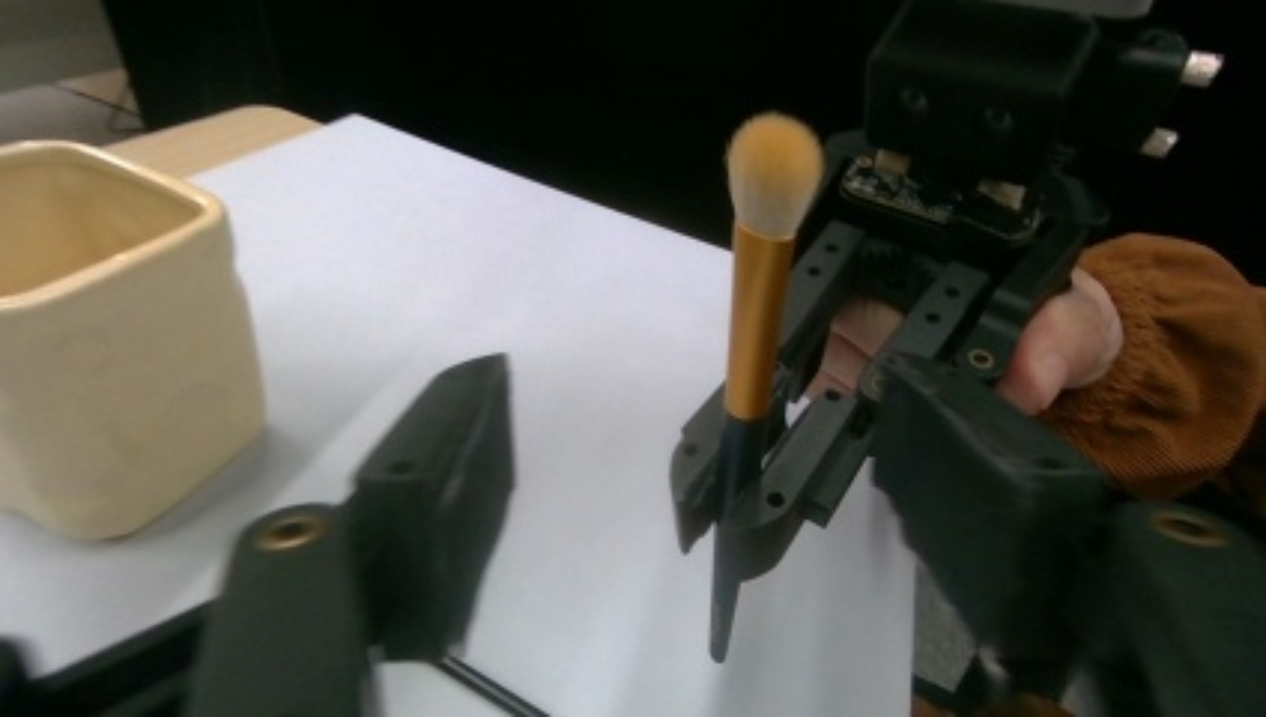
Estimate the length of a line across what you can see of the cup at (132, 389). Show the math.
Actual size ~ 13.1 cm
Endpoints: (132, 162), (132, 530)
Apparent size = 530 - 162 = 368 px
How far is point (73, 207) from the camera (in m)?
0.237
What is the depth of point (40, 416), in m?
0.188
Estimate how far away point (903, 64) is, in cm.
14.2
